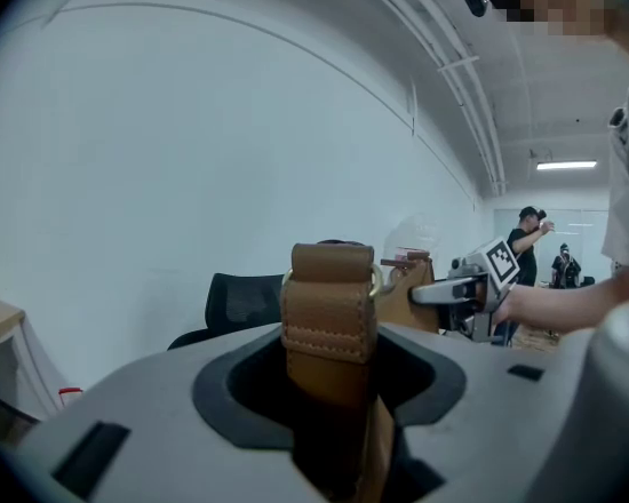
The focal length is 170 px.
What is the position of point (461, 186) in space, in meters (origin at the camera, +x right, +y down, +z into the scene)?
(2.097, -0.892, 1.868)

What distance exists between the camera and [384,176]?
0.939m

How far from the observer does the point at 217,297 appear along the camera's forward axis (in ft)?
1.089

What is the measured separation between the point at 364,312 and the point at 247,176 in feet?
2.048

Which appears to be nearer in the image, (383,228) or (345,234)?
(345,234)

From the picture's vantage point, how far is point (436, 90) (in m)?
1.131

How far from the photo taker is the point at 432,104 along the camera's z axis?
1308mm

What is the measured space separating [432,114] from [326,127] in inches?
67.85

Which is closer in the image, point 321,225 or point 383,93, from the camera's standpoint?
point 321,225

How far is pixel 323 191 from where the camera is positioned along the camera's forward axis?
28.82 inches

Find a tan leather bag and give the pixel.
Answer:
[398, 310]

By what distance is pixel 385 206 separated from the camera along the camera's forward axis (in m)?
0.969

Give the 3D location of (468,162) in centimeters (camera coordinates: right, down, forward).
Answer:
(276.3, -155.3, 217.9)

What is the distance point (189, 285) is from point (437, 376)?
0.645 meters

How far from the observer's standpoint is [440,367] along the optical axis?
53mm

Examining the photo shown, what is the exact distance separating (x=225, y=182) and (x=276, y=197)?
18.8 centimetres

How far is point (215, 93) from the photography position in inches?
17.15

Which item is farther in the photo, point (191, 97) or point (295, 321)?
point (191, 97)
